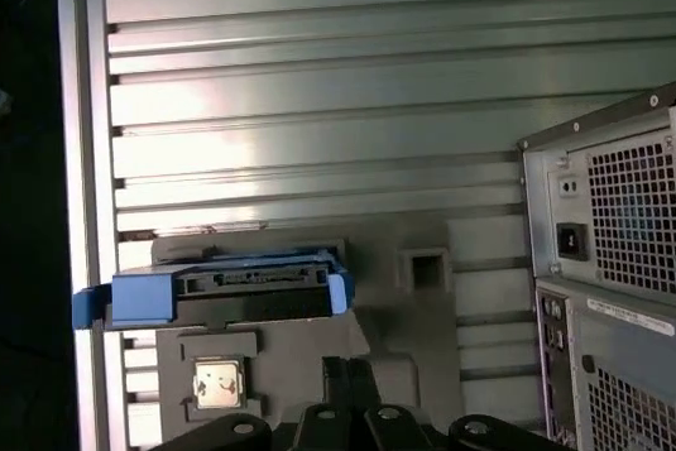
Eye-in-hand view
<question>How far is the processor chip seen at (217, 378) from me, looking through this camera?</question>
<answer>34.6 cm.</answer>
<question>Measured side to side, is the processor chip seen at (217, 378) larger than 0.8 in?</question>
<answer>Yes.</answer>
